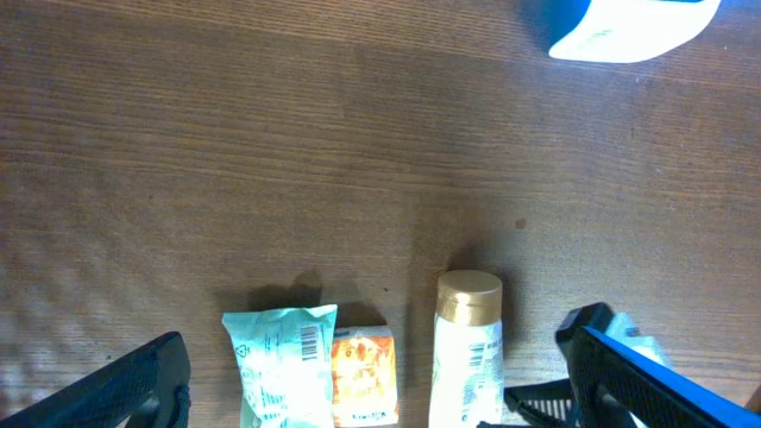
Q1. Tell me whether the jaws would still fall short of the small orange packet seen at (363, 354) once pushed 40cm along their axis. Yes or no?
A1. no

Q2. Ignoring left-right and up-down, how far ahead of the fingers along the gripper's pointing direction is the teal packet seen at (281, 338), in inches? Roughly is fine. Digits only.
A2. 5

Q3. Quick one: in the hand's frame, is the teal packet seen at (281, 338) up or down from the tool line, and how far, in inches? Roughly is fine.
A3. down: 5

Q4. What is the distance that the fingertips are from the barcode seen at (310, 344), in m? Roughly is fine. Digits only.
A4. 0.19

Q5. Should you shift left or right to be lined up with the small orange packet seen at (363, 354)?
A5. left

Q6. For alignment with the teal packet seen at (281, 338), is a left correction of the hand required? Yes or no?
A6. yes

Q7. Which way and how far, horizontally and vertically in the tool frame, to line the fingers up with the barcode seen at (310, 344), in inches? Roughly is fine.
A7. left: 2, then down: 5

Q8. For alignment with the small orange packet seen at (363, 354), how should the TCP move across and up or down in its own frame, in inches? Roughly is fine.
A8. left: 1, then down: 6

